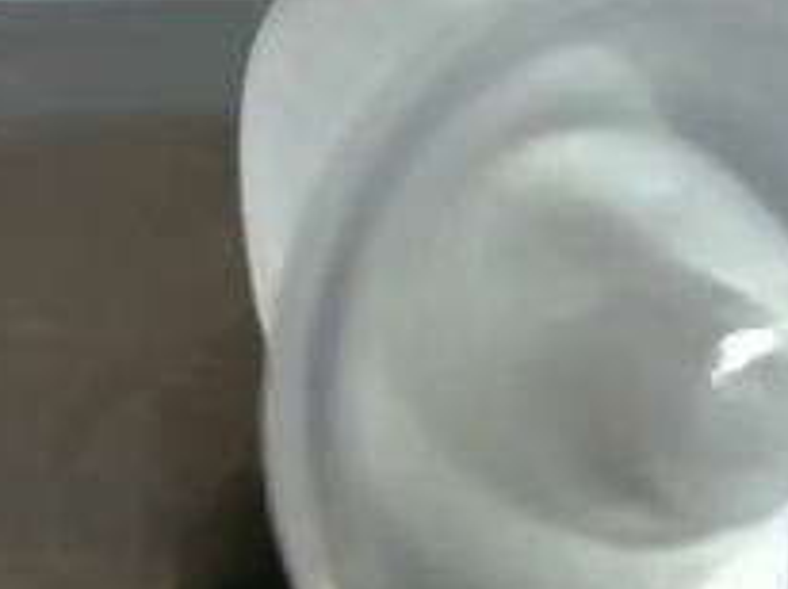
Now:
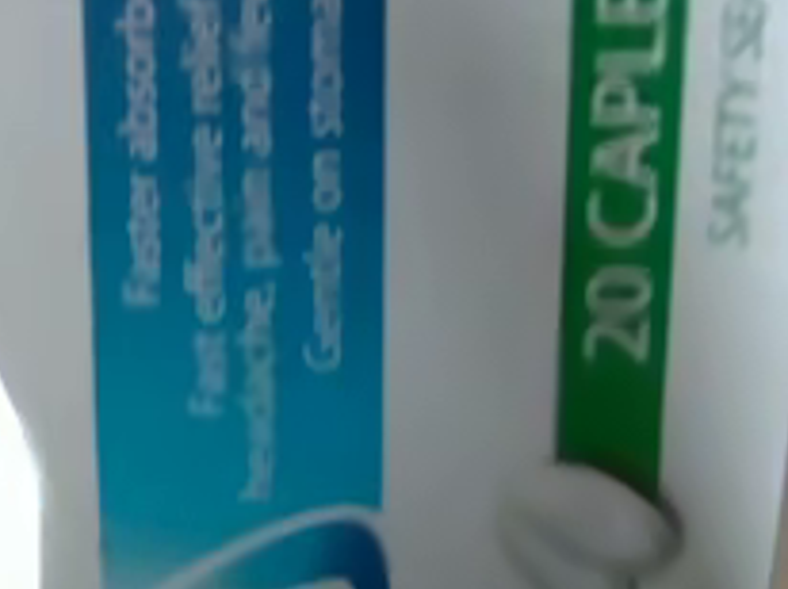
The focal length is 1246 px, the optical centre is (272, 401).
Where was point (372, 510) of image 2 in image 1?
moved
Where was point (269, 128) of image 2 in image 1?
moved
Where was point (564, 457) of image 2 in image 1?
moved
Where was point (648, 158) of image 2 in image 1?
out of view
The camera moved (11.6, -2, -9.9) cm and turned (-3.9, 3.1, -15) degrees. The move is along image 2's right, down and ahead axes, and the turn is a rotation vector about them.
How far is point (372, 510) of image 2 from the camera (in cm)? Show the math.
In image 1: it moved, so can't triangulate
Depth: about 6.3 cm
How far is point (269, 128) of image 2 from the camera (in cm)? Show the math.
In image 1: it moved, so can't triangulate
Depth: about 5.9 cm
